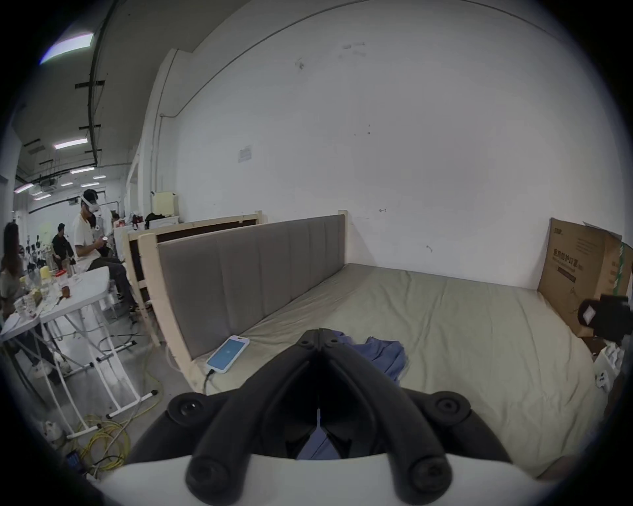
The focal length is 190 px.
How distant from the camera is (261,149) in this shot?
1578 millimetres

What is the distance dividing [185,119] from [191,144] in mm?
956

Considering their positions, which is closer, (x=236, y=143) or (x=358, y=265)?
(x=358, y=265)

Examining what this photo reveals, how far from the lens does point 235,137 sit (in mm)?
1734

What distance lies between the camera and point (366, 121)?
107.1cm

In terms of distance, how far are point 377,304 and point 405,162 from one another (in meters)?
0.898

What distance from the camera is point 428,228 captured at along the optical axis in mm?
1056

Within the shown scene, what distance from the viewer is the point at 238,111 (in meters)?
1.628

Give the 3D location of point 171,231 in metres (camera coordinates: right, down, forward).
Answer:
(-0.974, -0.148, 1.008)

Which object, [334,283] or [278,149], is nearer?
[334,283]

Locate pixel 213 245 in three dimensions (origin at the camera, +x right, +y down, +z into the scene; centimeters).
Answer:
(-29.2, -2.3, 48.0)

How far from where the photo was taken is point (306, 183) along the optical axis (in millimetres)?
1428

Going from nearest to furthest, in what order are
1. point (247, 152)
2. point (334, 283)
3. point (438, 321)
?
point (438, 321), point (334, 283), point (247, 152)

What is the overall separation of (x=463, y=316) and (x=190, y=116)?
14.433 feet

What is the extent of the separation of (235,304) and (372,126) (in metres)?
1.325

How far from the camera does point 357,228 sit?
130.7cm

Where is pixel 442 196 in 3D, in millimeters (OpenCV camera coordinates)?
(780, -356, 960)

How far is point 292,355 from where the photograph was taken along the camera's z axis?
0.081m

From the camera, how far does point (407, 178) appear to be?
104.8 centimetres

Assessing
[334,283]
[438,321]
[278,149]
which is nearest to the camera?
[438,321]

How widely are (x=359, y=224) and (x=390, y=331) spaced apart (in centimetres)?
85.8

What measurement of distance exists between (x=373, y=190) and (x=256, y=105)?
1539 millimetres

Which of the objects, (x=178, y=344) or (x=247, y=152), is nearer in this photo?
(x=178, y=344)
